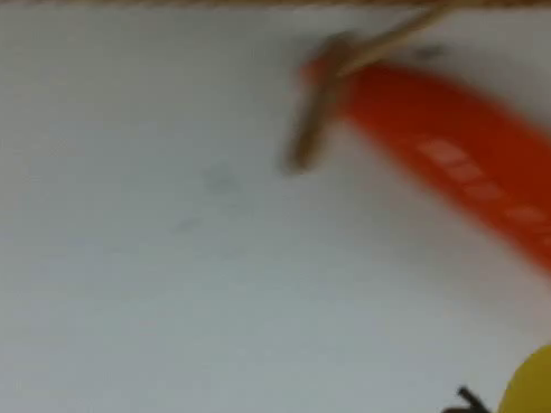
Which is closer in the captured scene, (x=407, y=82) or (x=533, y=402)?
(x=533, y=402)

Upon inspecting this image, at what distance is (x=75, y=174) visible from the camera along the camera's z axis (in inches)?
9.96

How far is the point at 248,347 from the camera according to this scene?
254 mm

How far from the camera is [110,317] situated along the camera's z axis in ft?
0.82

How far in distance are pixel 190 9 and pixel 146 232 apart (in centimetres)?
5.8

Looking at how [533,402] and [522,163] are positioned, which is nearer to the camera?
[533,402]

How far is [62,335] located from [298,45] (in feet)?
0.31

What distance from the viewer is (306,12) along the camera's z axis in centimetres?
26.6

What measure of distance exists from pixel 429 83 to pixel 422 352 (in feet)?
0.23

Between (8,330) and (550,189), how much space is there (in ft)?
0.43

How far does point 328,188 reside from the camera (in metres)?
0.26

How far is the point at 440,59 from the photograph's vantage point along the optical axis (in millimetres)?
272

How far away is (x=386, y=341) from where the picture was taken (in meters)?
0.26

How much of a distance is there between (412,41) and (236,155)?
0.06m

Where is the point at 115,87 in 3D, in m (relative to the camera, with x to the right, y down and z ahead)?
(-0.039, -0.029, 0.257)

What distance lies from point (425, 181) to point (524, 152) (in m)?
0.03

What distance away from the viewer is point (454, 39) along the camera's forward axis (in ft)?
0.90

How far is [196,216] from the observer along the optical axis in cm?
25.6

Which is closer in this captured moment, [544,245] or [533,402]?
[533,402]

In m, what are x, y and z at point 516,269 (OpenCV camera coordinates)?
(0.065, 0.017, 0.268)

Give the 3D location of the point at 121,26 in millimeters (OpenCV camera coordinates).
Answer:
(-38, -45, 258)
